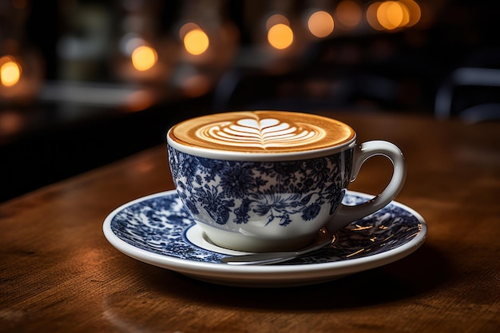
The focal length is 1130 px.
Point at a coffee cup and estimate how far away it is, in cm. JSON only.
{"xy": [272, 176], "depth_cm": 54.0}
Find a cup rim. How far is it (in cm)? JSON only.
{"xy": [262, 155], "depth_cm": 53.6}
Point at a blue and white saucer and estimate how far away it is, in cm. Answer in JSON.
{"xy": [201, 257], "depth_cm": 55.7}
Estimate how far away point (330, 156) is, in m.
0.550
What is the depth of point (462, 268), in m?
0.578
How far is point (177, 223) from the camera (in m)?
0.615
